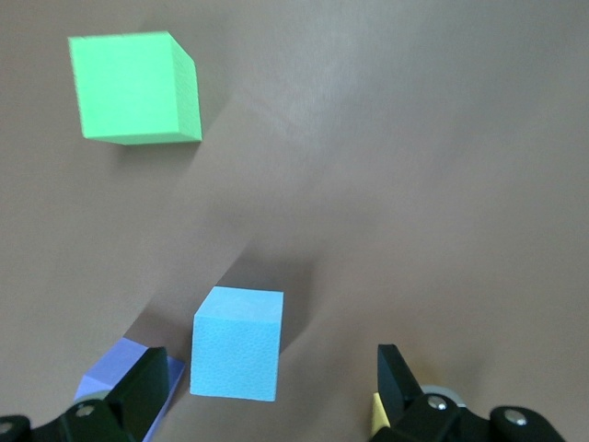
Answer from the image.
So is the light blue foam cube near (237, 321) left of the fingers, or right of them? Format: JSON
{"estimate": "left"}
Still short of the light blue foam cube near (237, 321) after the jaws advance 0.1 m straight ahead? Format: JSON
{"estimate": false}
